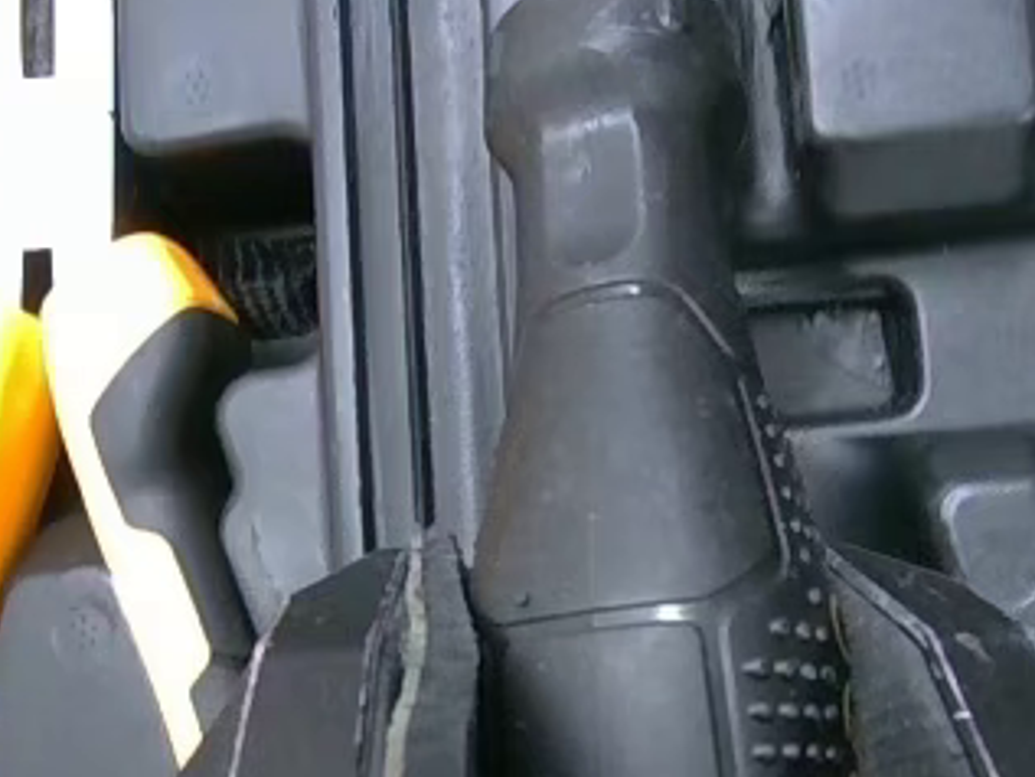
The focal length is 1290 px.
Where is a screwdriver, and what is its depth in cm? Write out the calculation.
Position in the image: (628, 360)
Opposite edges: (490, 500), (800, 487)
Size in the image = sqrt((800 - 490)^2 + (500 - 487)^2) = 310 px
Real size: about 2.2 cm
Depth = focal length * real size / size in the image = 1290 * 2.2 / 310 = 9.2 cm
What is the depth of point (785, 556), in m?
0.09
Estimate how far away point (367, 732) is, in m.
0.07
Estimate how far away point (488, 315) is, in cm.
11.5
